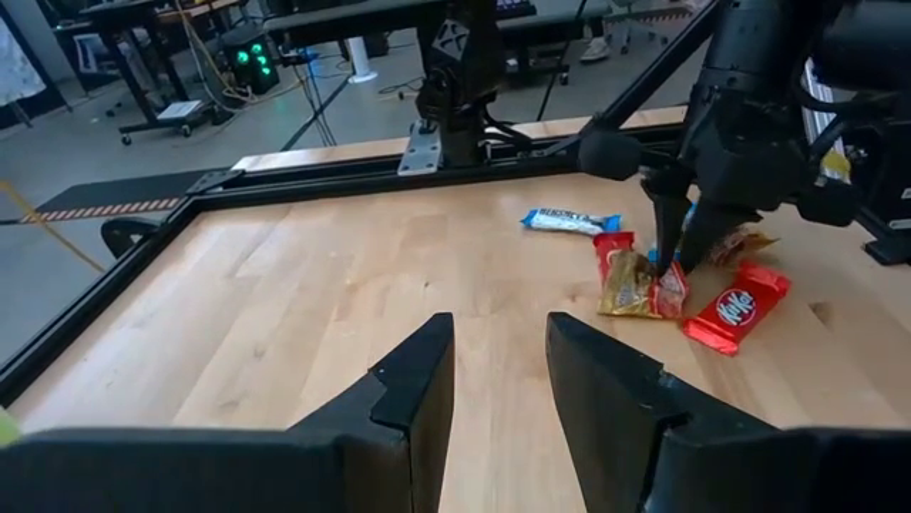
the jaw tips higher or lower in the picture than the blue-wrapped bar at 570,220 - Lower
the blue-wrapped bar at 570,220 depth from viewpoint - 45.7 cm
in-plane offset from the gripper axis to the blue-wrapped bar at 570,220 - Right by 9.9 cm, down by 6.3 cm
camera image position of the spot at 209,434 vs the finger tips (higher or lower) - Lower
